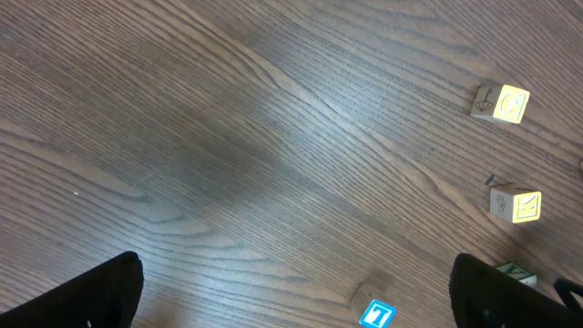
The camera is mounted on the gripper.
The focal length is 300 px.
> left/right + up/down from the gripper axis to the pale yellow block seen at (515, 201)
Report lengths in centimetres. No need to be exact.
22 right and 9 down
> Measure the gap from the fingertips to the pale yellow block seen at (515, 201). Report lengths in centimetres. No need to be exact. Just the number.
29
